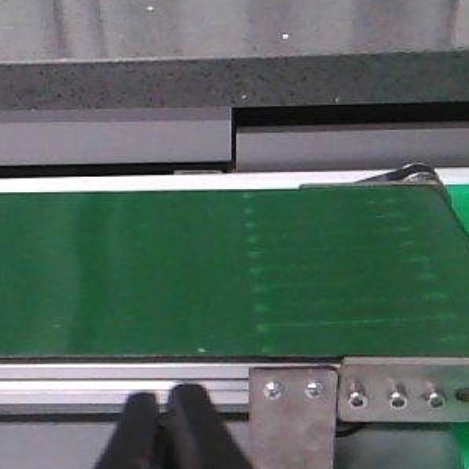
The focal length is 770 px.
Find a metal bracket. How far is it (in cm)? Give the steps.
Location: (291, 399)
Edge pixels: (250, 433), (335, 433)
Apparent span = 335 - 250 = 85 px
Actual span ≈ 3.3 cm
Depth = focal length × actual span / apparent span = 770 × 3.3 / 85 = 29.9 cm
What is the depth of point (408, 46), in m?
0.558
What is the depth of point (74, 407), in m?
0.314
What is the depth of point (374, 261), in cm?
35.0
